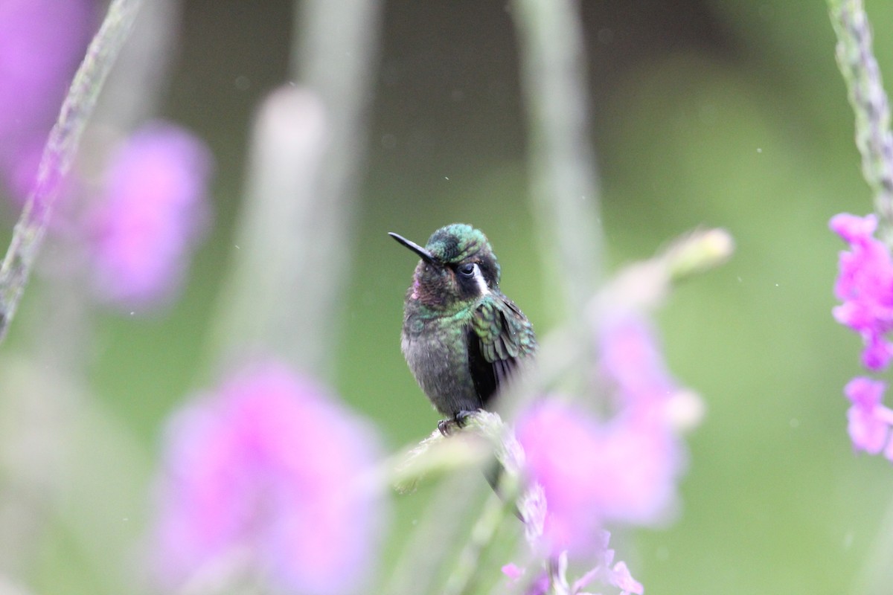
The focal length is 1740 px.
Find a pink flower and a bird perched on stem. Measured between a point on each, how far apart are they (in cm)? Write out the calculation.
Pink flower: at (148, 216), depth: about 40.4 cm
Bird perched on stem: at (461, 323), depth: about 41.8 cm
Offset across the image: about 7.7 cm
Depth offset = 41.8 - 40.4 = 1.4 cm
Distance = sqrt(offset across the image^2 + depth offset^2) = sqrt(7.7^2 + 1.4^2) = 7.8 cm
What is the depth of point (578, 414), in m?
0.29
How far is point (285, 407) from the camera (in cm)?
27.0
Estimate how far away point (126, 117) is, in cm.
34.4
